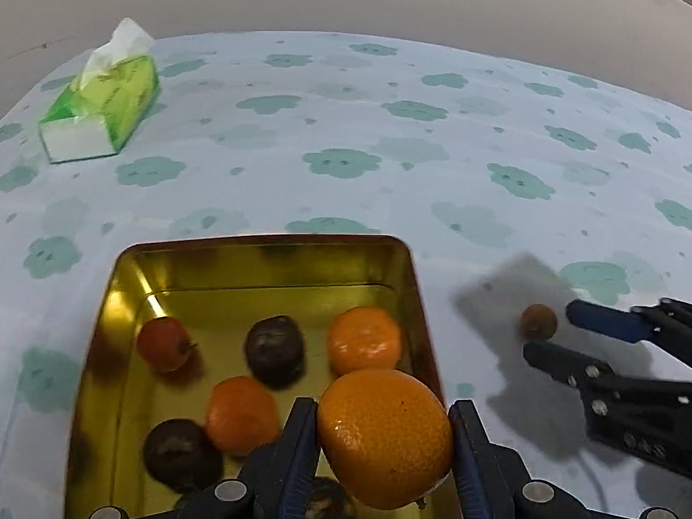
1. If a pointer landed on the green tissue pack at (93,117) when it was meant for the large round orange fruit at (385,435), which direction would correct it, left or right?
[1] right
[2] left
1
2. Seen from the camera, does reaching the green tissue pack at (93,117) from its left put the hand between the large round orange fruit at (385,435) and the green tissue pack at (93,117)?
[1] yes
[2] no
2
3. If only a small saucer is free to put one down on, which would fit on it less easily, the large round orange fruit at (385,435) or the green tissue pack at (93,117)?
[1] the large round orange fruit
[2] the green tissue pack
2
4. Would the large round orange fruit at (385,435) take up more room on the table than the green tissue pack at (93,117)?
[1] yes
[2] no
2
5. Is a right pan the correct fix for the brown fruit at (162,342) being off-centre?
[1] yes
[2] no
2
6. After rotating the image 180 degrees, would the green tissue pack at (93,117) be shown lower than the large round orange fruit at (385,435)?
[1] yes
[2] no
1
